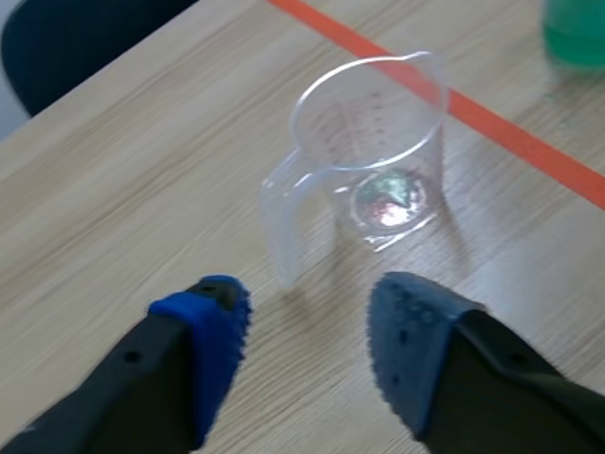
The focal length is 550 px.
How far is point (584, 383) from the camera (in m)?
0.287
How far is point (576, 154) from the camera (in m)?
0.358
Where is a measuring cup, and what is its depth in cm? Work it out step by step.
Pixel: (367, 122)
Edges: (319, 78), (388, 244)
Apparent size = √((388 - 319)² + (244 - 78)²) = 180 px
True size ≈ 11.8 cm
Depth = focal length × true size / apparent size = 550 × 11.8 / 180 = 36.1 cm
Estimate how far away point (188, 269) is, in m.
0.420
